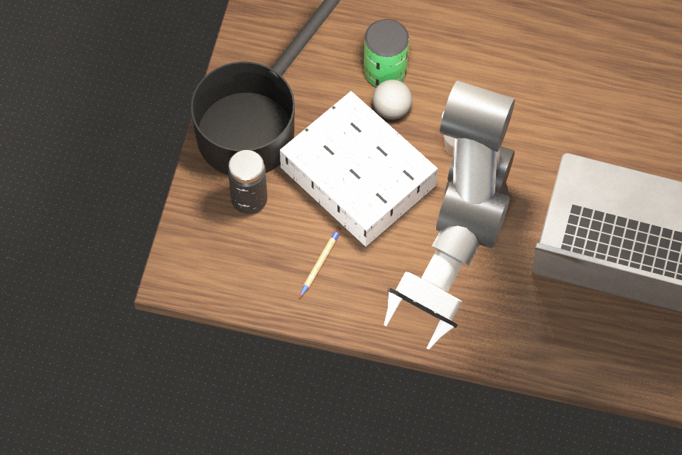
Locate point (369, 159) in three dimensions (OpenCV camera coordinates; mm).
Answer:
(46, -111, 2928)

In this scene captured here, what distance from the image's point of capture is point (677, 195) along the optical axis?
295.8cm

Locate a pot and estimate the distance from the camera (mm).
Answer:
[250,104], 3041 mm

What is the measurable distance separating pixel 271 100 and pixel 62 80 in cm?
121.4

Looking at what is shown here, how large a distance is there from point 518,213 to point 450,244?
1.344 ft

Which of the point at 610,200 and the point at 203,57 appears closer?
the point at 610,200

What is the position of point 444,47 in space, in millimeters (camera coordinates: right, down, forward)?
(178, -311, 3099)

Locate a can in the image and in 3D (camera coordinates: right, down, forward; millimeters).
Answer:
(386, 52), at (75, -289, 2964)

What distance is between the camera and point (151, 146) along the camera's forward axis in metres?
4.056

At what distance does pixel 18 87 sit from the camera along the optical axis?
412.5 cm

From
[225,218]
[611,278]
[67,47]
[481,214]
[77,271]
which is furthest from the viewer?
[67,47]

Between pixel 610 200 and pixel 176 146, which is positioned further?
pixel 176 146

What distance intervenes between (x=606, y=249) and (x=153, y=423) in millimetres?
1240

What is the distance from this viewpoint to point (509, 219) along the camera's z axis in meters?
2.950

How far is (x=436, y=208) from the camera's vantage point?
295.8 centimetres

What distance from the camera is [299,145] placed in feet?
9.644

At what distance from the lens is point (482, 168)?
2547 mm

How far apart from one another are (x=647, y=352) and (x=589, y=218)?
0.803 ft

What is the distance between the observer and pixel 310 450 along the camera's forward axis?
12.253ft
